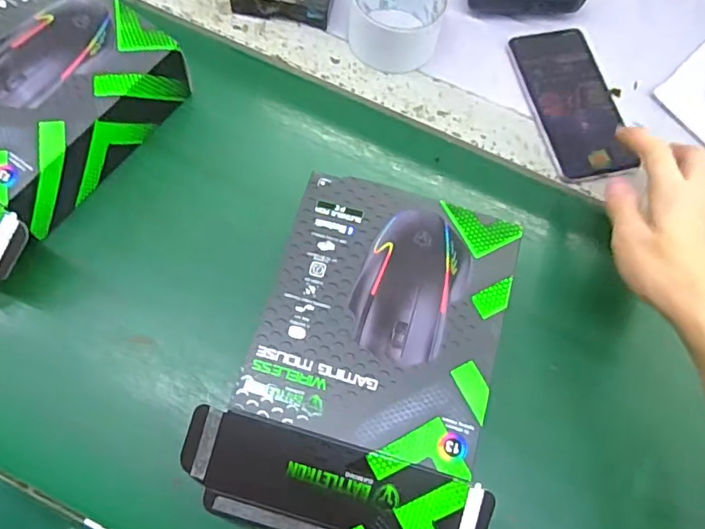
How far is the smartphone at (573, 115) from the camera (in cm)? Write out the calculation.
Opposite edges: (543, 32), (601, 178)
Real size across the line of sight: about 13.9 cm
Apparent size = sqrt((601 - 543)^2 + (178 - 32)^2) = 157 px
Focal length: about 520 px
Depth = focal length * real size / apparent size = 520 * 13.9 / 157 = 46.0 cm
